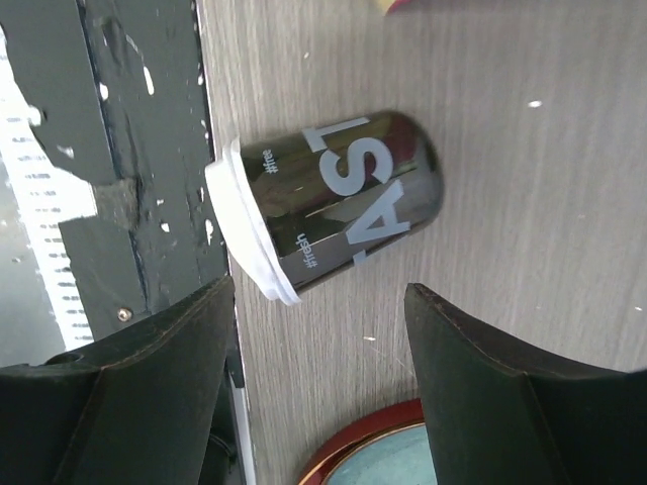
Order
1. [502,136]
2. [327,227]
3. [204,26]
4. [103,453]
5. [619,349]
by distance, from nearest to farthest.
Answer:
1. [103,453]
2. [327,227]
3. [204,26]
4. [502,136]
5. [619,349]

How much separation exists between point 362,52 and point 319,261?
0.402ft

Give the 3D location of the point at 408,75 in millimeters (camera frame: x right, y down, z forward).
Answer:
(47, -94, 222)

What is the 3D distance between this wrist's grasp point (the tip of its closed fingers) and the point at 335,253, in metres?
0.03

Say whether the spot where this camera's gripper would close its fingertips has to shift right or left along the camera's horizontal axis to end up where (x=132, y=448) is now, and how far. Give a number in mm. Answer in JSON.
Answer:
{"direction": "left", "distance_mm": 33}

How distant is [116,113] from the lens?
0.752 feet

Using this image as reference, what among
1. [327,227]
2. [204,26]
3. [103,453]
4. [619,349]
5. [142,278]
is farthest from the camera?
[619,349]

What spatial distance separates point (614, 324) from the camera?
287 mm

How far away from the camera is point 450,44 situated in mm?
216

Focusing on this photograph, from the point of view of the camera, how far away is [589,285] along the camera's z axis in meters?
0.27

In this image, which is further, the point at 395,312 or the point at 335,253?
the point at 395,312

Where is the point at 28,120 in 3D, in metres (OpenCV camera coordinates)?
(-0.173, -0.071, 0.228)

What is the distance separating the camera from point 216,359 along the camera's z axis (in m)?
0.12

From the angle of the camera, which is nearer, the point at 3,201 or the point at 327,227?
the point at 327,227

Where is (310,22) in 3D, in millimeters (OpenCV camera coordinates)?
(-8, -118, 212)

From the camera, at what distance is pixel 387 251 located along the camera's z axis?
0.26 m

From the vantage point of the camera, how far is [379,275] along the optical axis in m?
0.27

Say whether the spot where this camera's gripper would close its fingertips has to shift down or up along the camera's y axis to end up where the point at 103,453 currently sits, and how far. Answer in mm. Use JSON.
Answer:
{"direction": "down", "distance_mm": 17}

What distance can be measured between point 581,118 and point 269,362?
0.26 meters

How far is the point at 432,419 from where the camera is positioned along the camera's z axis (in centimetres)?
11.1

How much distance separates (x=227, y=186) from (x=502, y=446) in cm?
13.4

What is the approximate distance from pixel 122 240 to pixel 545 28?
281 millimetres

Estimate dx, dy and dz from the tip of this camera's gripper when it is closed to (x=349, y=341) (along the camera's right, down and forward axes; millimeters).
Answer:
(21, 55, 142)

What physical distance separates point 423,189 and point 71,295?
0.810ft

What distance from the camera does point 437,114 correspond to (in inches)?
9.07

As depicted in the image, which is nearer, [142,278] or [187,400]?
[187,400]

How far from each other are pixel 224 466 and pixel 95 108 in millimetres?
268
